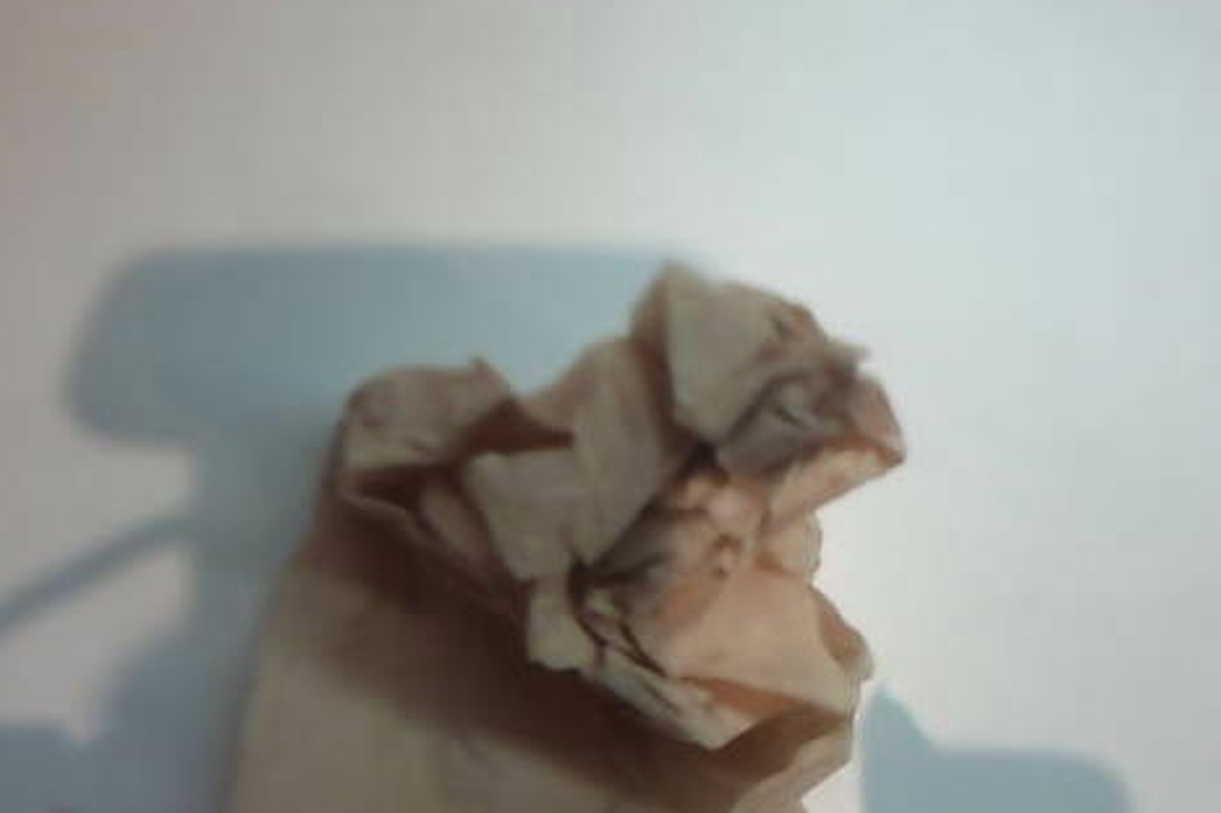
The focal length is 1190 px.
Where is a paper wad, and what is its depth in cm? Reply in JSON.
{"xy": [495, 678], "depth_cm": 14.1}
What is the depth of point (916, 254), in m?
0.161
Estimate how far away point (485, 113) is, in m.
0.161
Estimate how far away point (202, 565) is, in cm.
14.9
